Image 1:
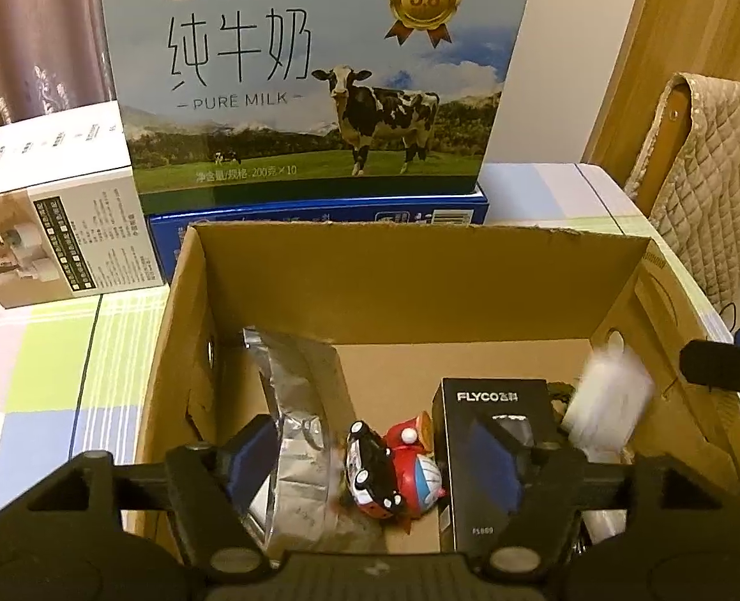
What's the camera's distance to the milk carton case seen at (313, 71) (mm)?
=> 283
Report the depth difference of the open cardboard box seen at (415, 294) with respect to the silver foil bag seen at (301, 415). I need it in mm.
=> 83
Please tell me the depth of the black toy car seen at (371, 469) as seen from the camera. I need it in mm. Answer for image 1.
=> 251
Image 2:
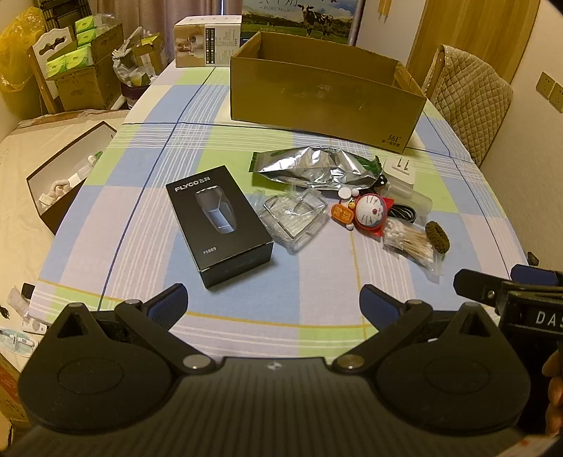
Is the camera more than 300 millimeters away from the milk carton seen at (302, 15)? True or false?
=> true
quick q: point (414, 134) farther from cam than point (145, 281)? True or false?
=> true
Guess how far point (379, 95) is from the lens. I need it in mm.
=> 369
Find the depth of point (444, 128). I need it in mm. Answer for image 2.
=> 559
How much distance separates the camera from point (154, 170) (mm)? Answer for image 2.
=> 371
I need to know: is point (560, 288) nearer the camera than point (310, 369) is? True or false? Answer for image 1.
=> false
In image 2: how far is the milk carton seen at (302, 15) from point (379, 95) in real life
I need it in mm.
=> 333
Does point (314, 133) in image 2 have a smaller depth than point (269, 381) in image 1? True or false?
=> false
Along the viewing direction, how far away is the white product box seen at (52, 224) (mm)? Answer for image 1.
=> 323
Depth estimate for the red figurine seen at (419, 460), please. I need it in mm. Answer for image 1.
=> 283
